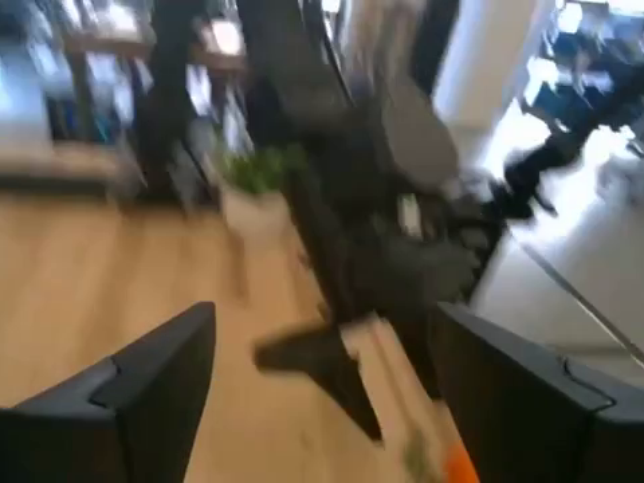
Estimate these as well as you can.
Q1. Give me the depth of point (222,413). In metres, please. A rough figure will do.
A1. 0.36 m

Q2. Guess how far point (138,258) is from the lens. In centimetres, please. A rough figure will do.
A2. 51 cm

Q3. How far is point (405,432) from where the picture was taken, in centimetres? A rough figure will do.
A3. 38 cm

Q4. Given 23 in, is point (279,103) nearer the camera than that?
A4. yes

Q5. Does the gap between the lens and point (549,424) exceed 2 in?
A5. yes

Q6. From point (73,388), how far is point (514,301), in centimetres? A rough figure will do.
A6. 236 cm

